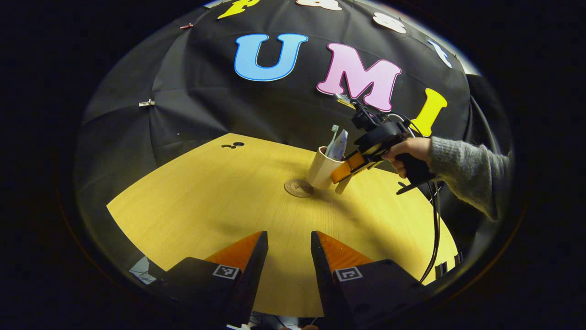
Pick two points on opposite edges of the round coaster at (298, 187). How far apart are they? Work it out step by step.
Physical size: about 9.5 cm
Edges: (284, 185), (313, 191)
Apparent size = sqrt((313 - 284)^2 + (191 - 185)^2) = 30 px
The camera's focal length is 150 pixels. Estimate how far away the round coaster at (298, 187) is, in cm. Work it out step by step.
Depth = focal length * physical size / apparent size = 150 * 9.5 / 30 = 47.5 cm
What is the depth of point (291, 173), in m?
0.527
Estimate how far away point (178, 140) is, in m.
0.617
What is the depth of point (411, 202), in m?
0.488
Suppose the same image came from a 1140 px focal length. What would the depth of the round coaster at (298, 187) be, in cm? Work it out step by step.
Depth = focal length * physical size / apparent size = 1140 * 9.5 / 30 = 361.0 cm
